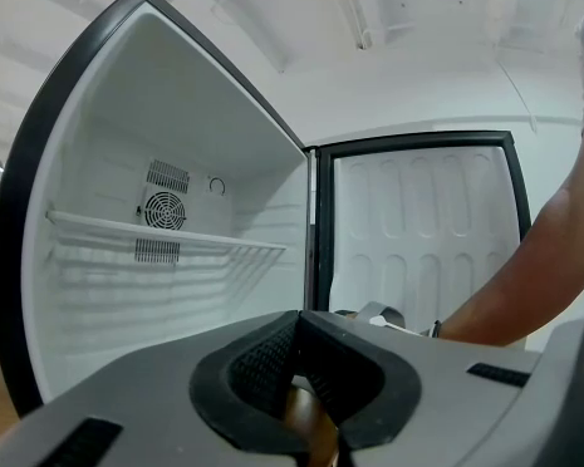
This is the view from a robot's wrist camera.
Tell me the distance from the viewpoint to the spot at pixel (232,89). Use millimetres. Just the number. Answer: 224
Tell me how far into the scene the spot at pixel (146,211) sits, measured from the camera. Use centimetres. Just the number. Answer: 30.6
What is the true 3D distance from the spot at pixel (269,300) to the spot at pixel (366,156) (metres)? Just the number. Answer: 0.390
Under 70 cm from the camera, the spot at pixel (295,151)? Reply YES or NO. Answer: YES.
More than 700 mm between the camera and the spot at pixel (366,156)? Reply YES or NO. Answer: NO.
